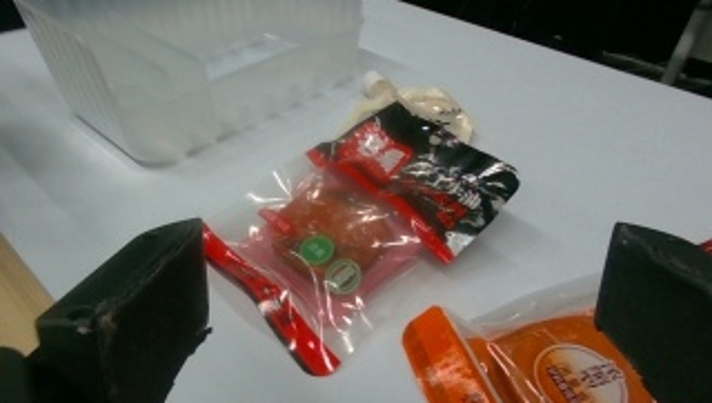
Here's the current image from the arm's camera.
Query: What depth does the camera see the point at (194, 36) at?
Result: 44.8 cm
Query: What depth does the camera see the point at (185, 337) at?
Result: 8.0 cm
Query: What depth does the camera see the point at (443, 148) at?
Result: 29.0 cm
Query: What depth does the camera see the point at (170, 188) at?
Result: 31.5 cm
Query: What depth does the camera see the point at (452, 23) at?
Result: 57.0 cm
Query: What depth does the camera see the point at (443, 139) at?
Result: 29.2 cm
